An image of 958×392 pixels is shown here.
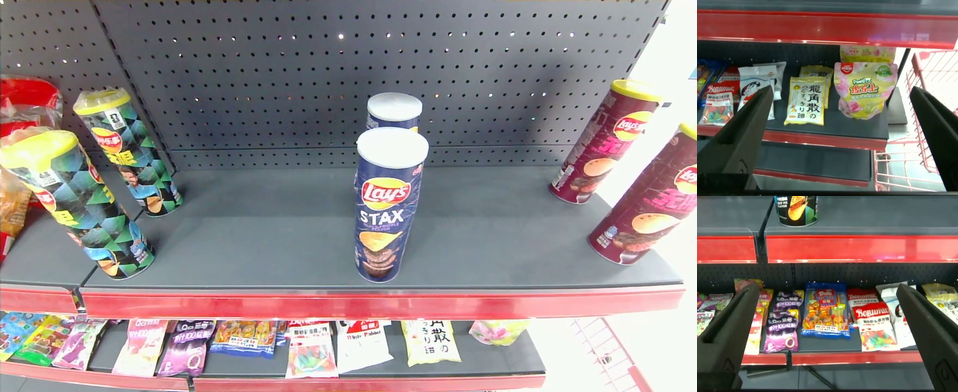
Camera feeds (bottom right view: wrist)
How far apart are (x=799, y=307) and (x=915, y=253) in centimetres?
44.6

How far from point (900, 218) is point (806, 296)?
16.89 inches

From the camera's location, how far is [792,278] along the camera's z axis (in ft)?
2.29

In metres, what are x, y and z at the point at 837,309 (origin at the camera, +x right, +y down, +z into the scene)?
(0.035, 0.058, 0.630)

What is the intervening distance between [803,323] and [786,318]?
7.1 cm

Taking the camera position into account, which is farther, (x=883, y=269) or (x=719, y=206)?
(x=883, y=269)

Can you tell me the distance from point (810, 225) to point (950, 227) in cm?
21.1

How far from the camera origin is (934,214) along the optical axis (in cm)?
31.9

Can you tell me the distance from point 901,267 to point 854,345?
374 millimetres

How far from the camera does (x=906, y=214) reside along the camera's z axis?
316 mm

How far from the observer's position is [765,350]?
53.4cm

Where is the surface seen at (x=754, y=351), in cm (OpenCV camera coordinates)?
(-22.9, 18.1, 53.1)

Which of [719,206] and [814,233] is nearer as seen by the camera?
[814,233]

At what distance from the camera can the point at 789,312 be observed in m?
0.62

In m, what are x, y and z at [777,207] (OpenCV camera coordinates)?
(-0.074, -0.127, 0.258)

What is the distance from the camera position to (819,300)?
64.5 cm

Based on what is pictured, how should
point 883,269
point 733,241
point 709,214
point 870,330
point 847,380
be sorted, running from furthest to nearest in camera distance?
point 847,380 → point 883,269 → point 870,330 → point 709,214 → point 733,241

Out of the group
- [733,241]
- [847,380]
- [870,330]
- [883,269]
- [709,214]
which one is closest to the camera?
[733,241]

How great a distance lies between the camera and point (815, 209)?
268 mm

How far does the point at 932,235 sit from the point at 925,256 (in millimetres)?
31

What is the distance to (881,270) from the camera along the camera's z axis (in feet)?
2.37

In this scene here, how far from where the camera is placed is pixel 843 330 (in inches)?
22.84

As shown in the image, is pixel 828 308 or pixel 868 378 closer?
pixel 828 308
